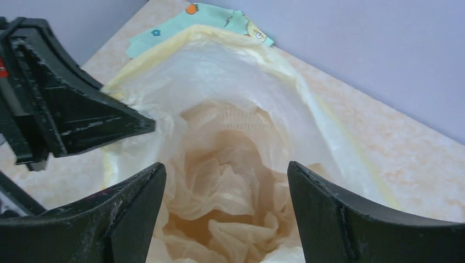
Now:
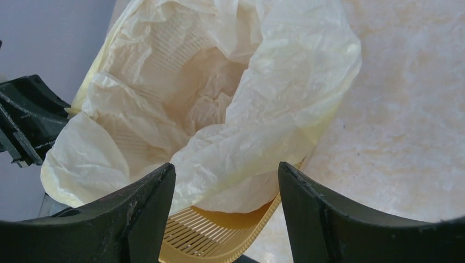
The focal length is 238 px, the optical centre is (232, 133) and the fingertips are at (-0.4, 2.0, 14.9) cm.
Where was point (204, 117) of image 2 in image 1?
[205, 177]
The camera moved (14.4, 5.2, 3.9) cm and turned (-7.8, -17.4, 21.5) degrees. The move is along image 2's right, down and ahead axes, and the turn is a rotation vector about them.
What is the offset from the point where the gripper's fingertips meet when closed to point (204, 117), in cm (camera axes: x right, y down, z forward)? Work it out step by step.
Match in image 1: (205, 177)
Lens distortion: small
Corrected for the turn = (205, 177) rotated by (7.8, 17.4, -21.5) degrees = (288, 138)
Disparity in x = 288 - 204 = 84 px
Pixels from centre = 288 - 232 = 56 px
Depth = (focal length * move right - pixels from centre * move ahead) / disparity = (238 * 14.4 - 56 * 3.9) / 84 = (3427.2 - 218.4) / 84 = 3208.8 / 84 = 38.2 cm
Right of the camera = (x - centre x) * depth / focal length = (204 - 232) * 38.2 / 238 = -4.5 cm
Down from the camera = (y - centre y) * depth / focal length = (117 - 133) * 38.2 / 238 = -2.6 cm
Offset = (right, down, depth) - fingertips = (-4.5, -2.6, 38.2) - (-0.4, 2.0, 14.9) = (-4.1, -4.6, 23.3) cm
Is that point where the fingertips would close? no
